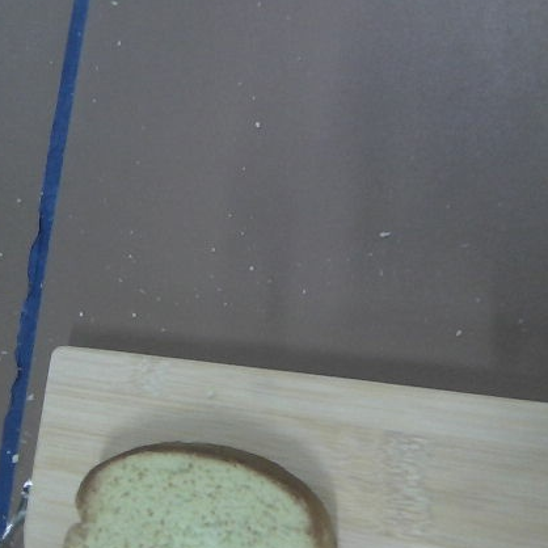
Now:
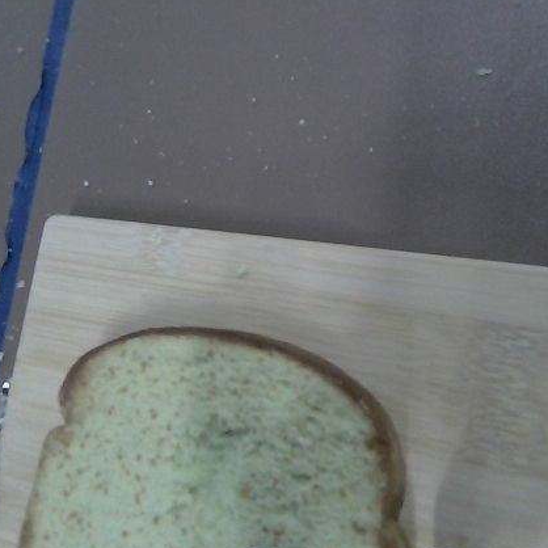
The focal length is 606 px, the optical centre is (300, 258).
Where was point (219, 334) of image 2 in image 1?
[196, 450]
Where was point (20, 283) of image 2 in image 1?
[30, 397]
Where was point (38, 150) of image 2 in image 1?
[39, 285]
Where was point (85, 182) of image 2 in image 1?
[81, 313]
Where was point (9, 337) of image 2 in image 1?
[23, 441]
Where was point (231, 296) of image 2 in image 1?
[203, 413]
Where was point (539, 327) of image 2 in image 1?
[425, 434]
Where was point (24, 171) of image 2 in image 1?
[28, 303]
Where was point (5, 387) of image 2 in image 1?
[25, 486]
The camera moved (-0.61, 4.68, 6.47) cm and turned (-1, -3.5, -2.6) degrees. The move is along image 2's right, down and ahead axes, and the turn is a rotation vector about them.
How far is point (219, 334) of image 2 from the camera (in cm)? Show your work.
Match in image 1: (196, 450)
Lens distortion: small
Corrected for the turn = (196, 450) rotated by (1, 3.5, 2.6) degrees = (226, 433)
Shift in y = 433 - 334 = 99 px
Pixels from centre = 433 - 258 = 175 px
Depth = (focal length × move down - pixels from centre × move ahead) / shift = (606 × 4.68 - 175 × 6.47) / 99 = (2836.08 - 1132.25) / 99 = 1703.83 / 99 = 17.2 cm
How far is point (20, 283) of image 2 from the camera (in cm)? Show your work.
Match in image 1: (30, 397)
Lens distortion: small
Corrected for the turn = (30, 397) rotated by (1, 3.5, 2.6) degrees = (69, 371)
Shift in y = 371 - 283 = 88 px
Pixels from centre = 371 - 258 = 113 px
Depth = (focal length × move down - pixels from centre × move ahead) / shift = (606 × 4.68 - 113 × 6.47) / 88 = (2836.08 - 731.11) / 88 = 2104.97 / 88 = 23.9 cm
